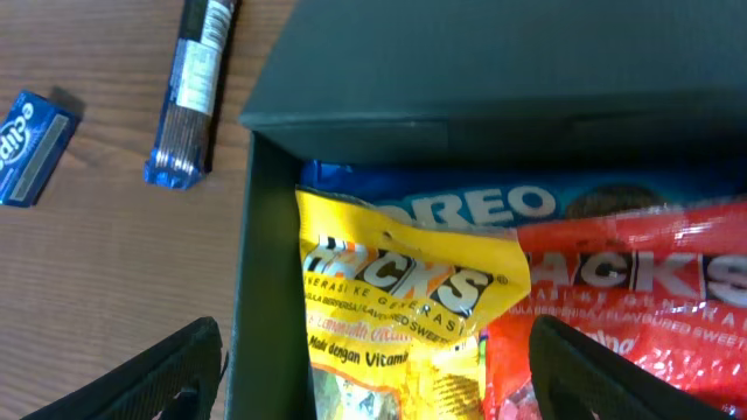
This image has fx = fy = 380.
For someone opposite the camera, to bring the small blue Eclipse gum packet at (37, 128) closer to the blue Oreo packet at (458, 198), should I say move it to your left or right?
(A) left
(B) right
(A)
Which of the small blue Eclipse gum packet at (37, 128) or the blue Oreo packet at (458, 198) could the wrist camera touch with a longer straight move?
(A) the small blue Eclipse gum packet
(B) the blue Oreo packet
(A)
If the gripper moved right, as seen from its wrist camera, would that carry it toward the small blue Eclipse gum packet at (37, 128)?
(A) no
(B) yes
(A)
Assuming the yellow snack packet at (409, 286) and the small blue Eclipse gum packet at (37, 128) were identical in real size, which would cover fewer pixels, the small blue Eclipse gum packet at (37, 128) or the yellow snack packet at (409, 286)?
(A) the small blue Eclipse gum packet
(B) the yellow snack packet
(A)
